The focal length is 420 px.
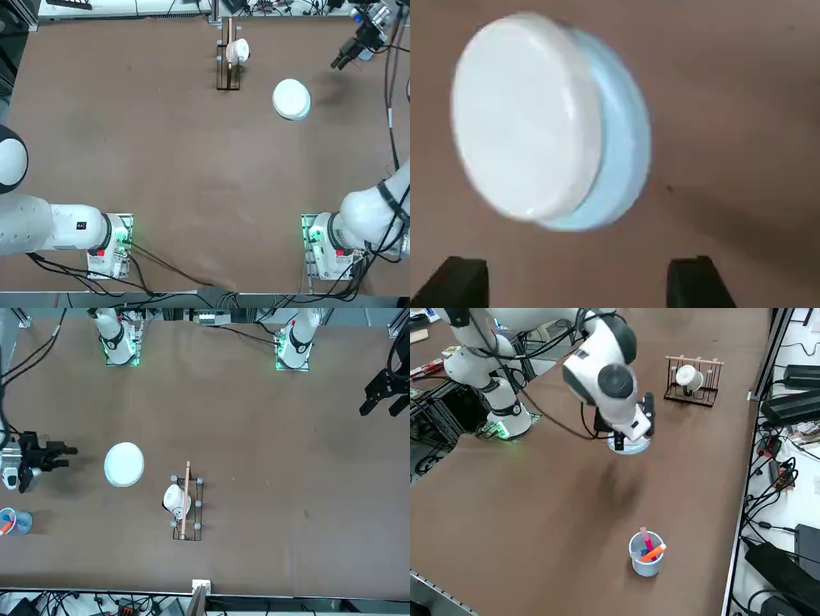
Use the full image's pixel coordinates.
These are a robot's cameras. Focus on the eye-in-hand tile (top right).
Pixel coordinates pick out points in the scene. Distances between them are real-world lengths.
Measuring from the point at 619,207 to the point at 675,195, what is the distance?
1.82 inches

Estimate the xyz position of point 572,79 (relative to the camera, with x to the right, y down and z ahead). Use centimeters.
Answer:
(-3.0, -5.2, 28.9)

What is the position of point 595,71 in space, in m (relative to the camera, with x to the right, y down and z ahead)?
(-0.014, -0.060, 0.301)

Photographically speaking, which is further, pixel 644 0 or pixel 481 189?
pixel 481 189

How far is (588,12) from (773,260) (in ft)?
0.748

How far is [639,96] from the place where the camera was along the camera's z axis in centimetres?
31.9

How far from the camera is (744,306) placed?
31.9 centimetres

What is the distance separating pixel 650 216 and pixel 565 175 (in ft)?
0.268

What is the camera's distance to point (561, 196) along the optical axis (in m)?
0.312

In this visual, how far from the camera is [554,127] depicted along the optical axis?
297 mm

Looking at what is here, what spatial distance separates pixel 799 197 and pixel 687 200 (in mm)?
79

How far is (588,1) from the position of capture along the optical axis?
1.054 feet

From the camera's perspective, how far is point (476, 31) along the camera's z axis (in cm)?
39.1

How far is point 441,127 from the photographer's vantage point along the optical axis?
1.484 feet

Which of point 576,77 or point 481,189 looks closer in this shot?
point 576,77

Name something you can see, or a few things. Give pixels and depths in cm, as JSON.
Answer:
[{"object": "blue IKEA plate", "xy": [623, 152], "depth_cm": 31.4}]

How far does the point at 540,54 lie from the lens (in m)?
0.289
